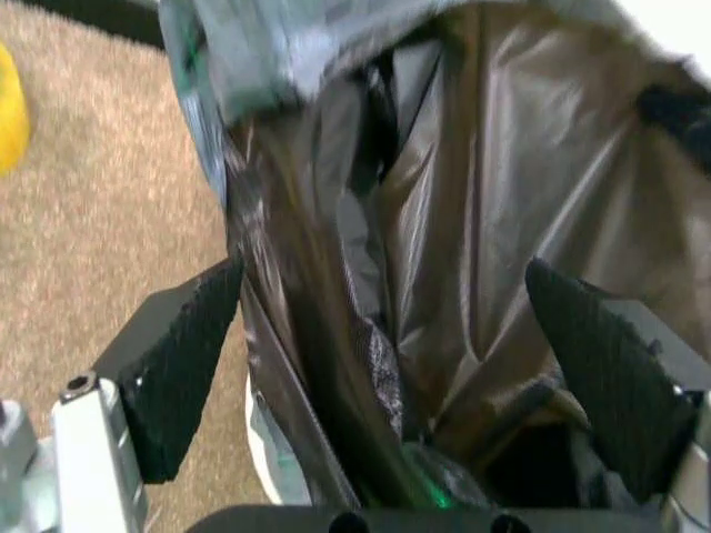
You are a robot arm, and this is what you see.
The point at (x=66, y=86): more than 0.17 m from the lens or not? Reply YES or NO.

YES

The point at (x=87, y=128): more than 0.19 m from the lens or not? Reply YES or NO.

YES

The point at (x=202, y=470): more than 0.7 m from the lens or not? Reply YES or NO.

NO

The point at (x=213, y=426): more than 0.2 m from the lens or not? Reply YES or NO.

YES

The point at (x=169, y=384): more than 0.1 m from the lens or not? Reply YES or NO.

NO

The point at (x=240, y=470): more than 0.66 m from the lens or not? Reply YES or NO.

NO

